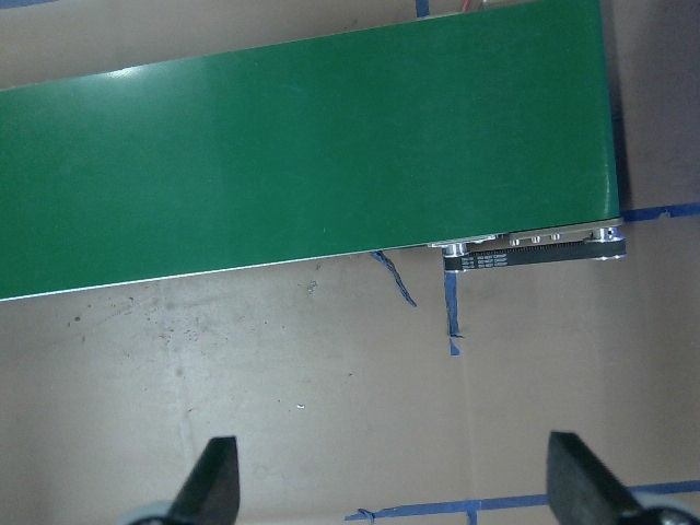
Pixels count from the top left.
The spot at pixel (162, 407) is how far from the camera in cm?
45.4 centimeters

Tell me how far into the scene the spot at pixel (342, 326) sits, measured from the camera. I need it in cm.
43.9 centimeters

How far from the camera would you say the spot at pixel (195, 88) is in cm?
35.4 centimeters

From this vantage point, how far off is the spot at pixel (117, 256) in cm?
36.6 centimeters

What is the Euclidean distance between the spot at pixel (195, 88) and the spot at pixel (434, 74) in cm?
16.7 centimeters

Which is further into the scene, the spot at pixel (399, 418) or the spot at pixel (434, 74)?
The spot at pixel (399, 418)

